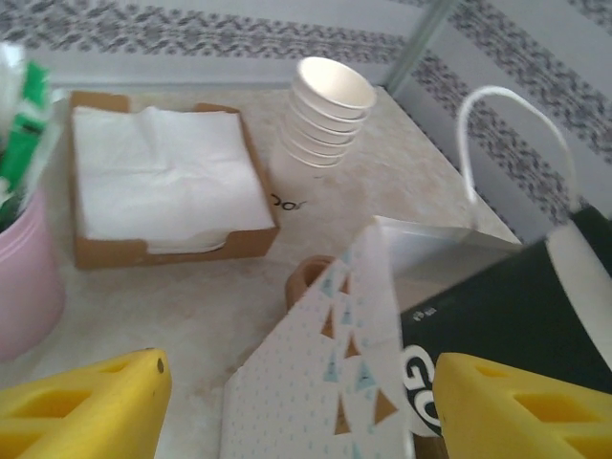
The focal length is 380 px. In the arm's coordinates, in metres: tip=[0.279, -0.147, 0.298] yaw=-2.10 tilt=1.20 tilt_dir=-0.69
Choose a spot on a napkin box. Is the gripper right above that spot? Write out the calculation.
Napkin box: at (243, 244)
Where the gripper would land: below the image
Error right in the image ≈ 0.029 m
Error up in the image ≈ 0.234 m
Image right, in the arm's axes = (cos(yaw), sin(yaw)) = (cos(-2.10), sin(-2.10)) = (-0.505, -0.863)
Image up, in the arm's axes = (-sin(yaw), cos(yaw)) = (0.863, -0.505)
Move = error right × image right + error up × image up = 0.029 × (-0.505, -0.863) + 0.234 × (0.863, -0.505) = (0.187, -0.143) m
New position = tip + move = (0.279, -0.147) + (0.187, -0.143) = (0.466, -0.290) m
Length of the move = √(0.187² + (-0.143)²) = 0.235 m
Lined up (within 0.02 m)? 0.235 ≥ 0.02, so no
